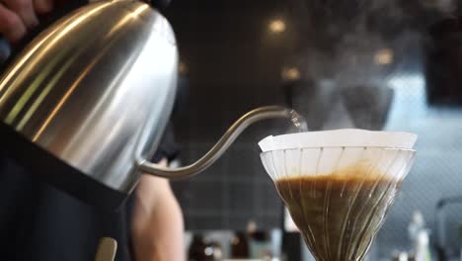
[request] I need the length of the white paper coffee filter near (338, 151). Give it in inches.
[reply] 4.5 inches
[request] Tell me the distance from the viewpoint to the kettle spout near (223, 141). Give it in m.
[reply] 0.730 metres
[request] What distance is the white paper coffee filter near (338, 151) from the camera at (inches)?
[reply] 28.9 inches
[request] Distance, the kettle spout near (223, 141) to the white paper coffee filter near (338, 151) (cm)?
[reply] 8.8 centimetres
